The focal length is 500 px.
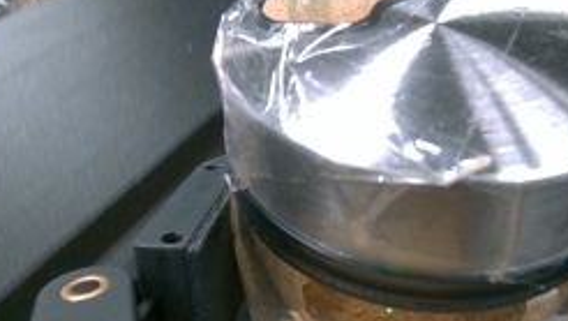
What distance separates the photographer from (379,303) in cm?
6.5

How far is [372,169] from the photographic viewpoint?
0.178 feet

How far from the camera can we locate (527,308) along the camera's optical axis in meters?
0.065

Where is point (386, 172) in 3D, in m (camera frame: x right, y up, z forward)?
(0.011, -0.001, 0.054)

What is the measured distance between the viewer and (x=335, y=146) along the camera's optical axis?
0.057m

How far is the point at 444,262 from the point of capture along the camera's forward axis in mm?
59

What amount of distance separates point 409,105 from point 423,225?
0.015 m

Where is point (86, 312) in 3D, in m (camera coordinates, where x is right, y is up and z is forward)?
(-0.026, -0.020, 0.070)

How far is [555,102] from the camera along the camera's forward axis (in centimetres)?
5.9

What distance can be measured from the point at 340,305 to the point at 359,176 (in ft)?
0.074

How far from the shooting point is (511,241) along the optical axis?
5.7cm

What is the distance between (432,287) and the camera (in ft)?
0.203

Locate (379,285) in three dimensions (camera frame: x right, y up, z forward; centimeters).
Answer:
(1.2, -1.6, 6.3)

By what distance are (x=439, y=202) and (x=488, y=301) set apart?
0.75 inches

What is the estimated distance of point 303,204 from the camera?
6.3 centimetres
